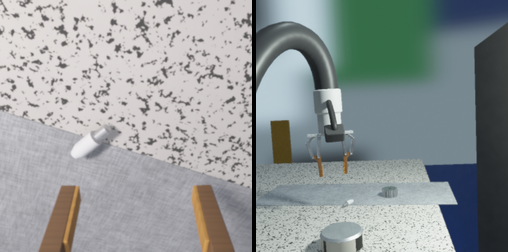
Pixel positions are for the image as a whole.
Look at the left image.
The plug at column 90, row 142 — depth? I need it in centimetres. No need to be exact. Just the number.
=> 25
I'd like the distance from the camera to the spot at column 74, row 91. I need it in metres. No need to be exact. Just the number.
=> 0.24
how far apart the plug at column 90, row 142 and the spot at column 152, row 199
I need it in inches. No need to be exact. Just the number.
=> 4
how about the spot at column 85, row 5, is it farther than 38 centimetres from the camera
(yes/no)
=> No
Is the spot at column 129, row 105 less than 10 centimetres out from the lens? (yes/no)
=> No
